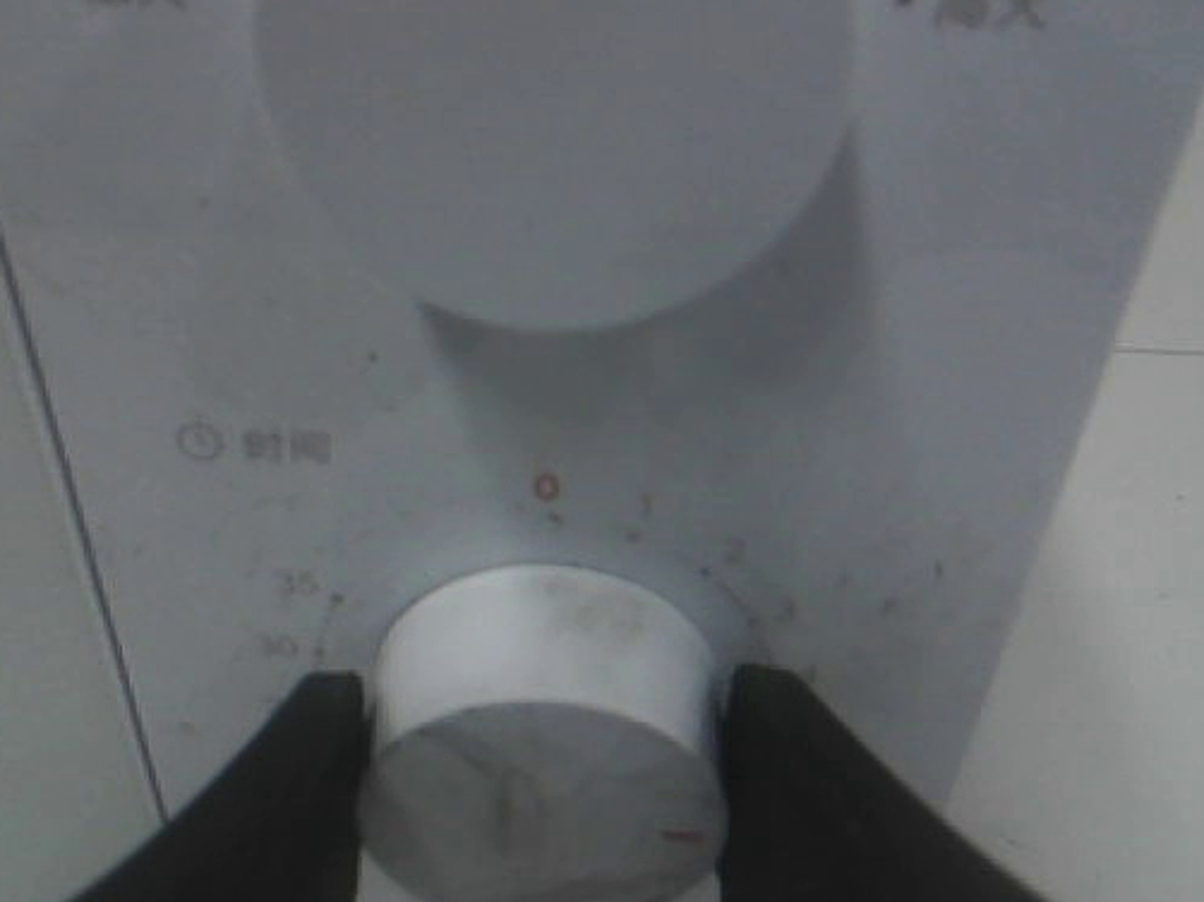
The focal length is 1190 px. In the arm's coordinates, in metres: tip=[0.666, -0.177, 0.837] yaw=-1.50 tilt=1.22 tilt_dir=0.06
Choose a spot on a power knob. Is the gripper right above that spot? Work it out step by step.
Power knob: at (555, 106)
Where the gripper would land: (541, 756)
Gap right in the image ≈ -0.002 m
Gap up in the image ≈ -0.001 m
Image right, in the arm's axes = (cos(yaw), sin(yaw)) = (cos(-1.50), sin(-1.50)) = (0.071, -0.997)
Image up, in the arm's axes = (-sin(yaw), cos(yaw)) = (0.997, 0.071)
Move = gap right * image right + gap up * image up = -0.002 * (0.071, -0.997) + (-0.001) * (0.997, 0.071) = (-0.001, 0.002) m
New position = tip + move = (0.666, -0.177) + (-0.001, 0.002) = (0.665, -0.175) m
Length of the move = sqrt((-0.001)^2 + 0.002^2) = 0.002 m
Lined up (within 0.02 m)? 0.002 < 0.02, so yes
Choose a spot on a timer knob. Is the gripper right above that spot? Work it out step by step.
Timer knob: at (533, 756)
Where the gripper would land: (541, 756)
Gap right in the image ≈ -0.001 m
Gap up in the image ≈ -0.006 m
Image right, in the arm's axes = (cos(yaw), sin(yaw)) = (cos(-1.50), sin(-1.50)) = (0.071, -0.997)
Image up, in the arm's axes = (-sin(yaw), cos(yaw)) = (0.997, 0.071)
Move = gap right * image right + gap up * image up = -0.001 * (0.071, -0.997) + (-0.006) * (0.997, 0.071) = (-0.006, 0.001) m
New position = tip + move = (0.666, -0.177) + (-0.006, 0.001) = (0.660, -0.176) m
Length of the move = sqrt((-0.006)^2 + 0.001^2) = 0.006 m
Lined up (within 0.02 m)? 0.006 < 0.02, so yes
